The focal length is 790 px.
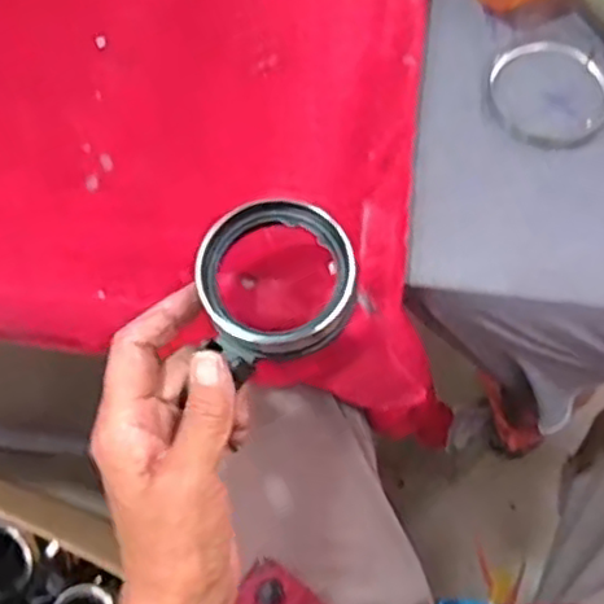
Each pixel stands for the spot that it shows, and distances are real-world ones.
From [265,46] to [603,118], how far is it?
0.198 m

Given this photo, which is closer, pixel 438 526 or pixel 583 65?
pixel 583 65

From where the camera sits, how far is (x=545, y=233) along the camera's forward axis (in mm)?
433

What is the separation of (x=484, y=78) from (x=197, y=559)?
31.0cm

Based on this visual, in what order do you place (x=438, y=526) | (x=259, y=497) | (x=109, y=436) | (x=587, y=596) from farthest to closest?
(x=438, y=526), (x=587, y=596), (x=259, y=497), (x=109, y=436)

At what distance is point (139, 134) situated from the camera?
447mm

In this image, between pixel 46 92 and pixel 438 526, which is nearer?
pixel 46 92

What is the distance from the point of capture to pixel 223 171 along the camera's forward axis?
1.431ft

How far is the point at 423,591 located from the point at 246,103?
32.6 cm

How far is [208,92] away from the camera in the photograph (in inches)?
17.86

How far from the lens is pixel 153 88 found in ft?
1.498

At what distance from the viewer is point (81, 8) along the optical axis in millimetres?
480

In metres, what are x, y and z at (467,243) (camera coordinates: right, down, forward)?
(0.092, -0.032, 0.430)

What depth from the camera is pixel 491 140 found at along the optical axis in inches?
17.66

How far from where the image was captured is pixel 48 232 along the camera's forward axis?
0.427m

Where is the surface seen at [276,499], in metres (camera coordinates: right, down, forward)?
(-0.014, 0.115, 0.456)

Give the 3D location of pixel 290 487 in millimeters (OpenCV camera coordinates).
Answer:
(-5, 109, 459)

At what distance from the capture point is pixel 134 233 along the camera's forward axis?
426mm

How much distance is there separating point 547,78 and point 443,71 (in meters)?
0.061

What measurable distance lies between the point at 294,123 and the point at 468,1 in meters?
0.138

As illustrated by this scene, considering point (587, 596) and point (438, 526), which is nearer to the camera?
point (587, 596)

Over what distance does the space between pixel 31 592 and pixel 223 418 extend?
55.6 cm

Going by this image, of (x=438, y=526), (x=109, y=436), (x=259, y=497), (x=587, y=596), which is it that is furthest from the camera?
(x=438, y=526)
